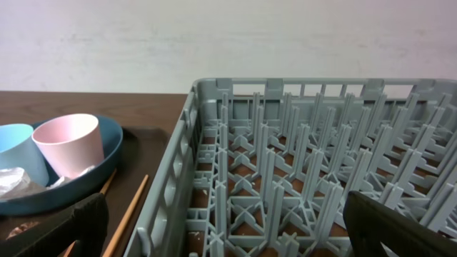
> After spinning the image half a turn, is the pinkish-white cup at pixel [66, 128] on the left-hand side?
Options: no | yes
no
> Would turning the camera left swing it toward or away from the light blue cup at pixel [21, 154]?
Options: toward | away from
toward
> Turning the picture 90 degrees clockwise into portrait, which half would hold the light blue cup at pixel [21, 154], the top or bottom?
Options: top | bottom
top
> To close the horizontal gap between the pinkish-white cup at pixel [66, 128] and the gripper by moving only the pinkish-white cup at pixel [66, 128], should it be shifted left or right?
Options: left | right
right
